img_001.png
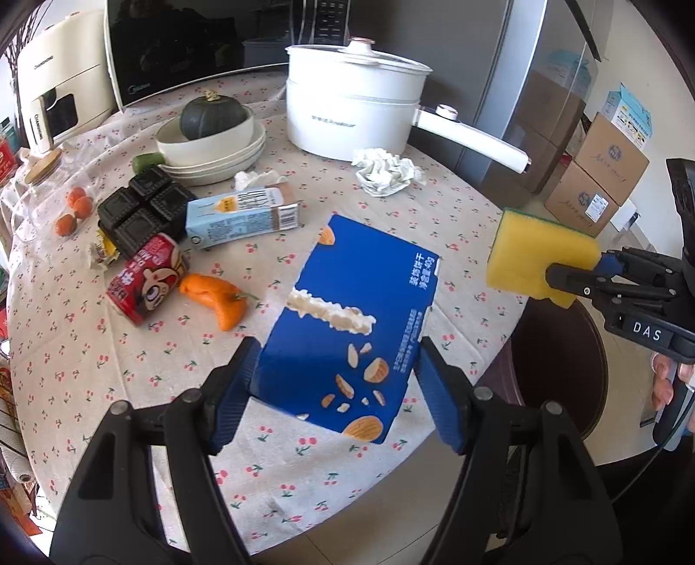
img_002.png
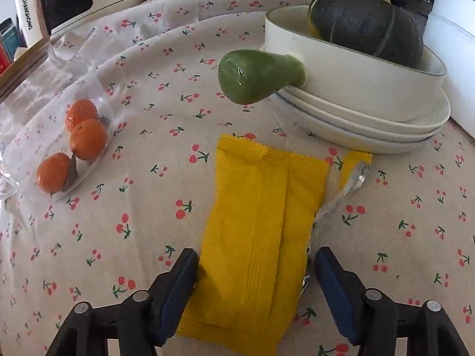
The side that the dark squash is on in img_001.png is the left.
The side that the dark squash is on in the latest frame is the right.
